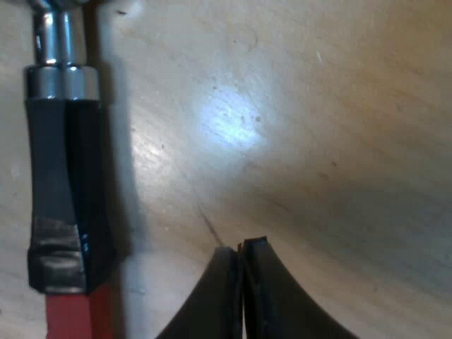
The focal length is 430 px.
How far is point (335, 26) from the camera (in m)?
0.151
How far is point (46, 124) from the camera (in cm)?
15.3
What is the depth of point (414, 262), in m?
0.165
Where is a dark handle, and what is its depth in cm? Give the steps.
Position in the image: (71, 252)
Opposite edges: (70, 101), (72, 292)
Size in the image = √((72 − 70)² + (292 − 101)²) = 191 px
Actual size ≈ 7.0 cm
Distance from the camera = focal length × actual size ÷ size in the image = 430 × 7.0 ÷ 191 = 15.8 cm
